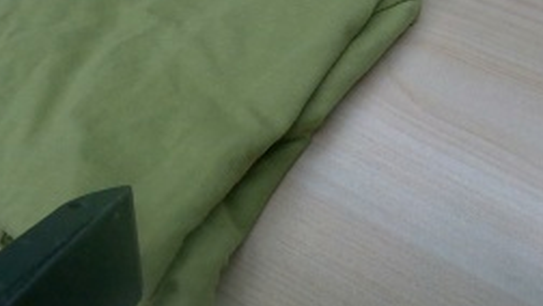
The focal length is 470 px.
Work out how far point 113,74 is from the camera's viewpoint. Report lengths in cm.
About 17 cm.
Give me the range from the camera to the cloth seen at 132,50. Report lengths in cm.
About 18 cm.
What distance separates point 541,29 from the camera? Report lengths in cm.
About 18 cm.
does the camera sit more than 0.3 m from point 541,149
No.
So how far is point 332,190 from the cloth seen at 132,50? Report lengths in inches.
About 3 in.
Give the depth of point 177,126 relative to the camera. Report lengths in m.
About 0.15 m.
